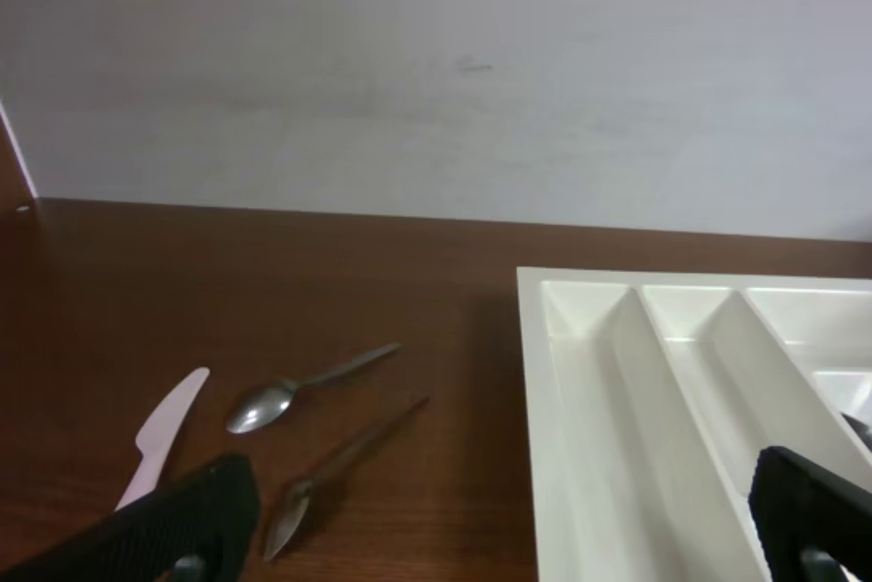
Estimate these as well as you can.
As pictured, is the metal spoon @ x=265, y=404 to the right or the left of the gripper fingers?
left
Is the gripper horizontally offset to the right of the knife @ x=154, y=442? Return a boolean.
true
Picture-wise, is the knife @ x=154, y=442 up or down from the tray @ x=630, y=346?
down
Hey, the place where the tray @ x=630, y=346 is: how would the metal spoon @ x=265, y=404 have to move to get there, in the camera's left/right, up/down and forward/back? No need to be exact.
24cm right; 3cm up; 7cm forward
